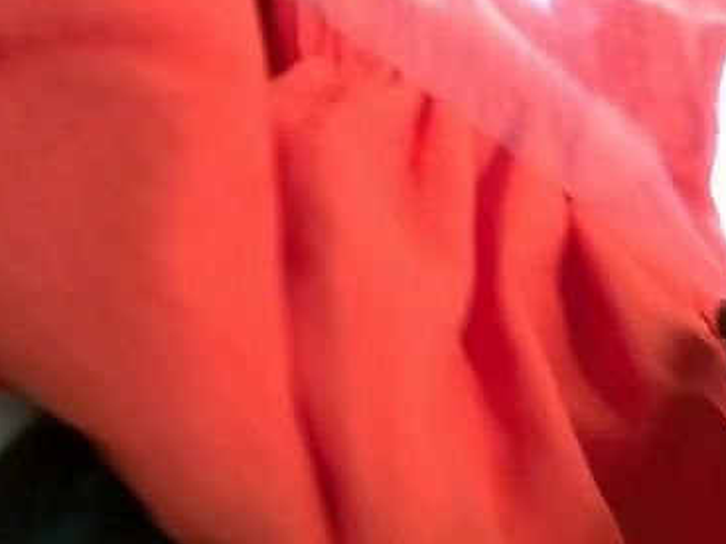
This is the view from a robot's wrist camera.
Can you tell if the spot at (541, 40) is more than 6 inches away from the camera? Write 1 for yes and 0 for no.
0
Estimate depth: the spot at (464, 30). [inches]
3.9
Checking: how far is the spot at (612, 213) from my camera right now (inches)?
4.1
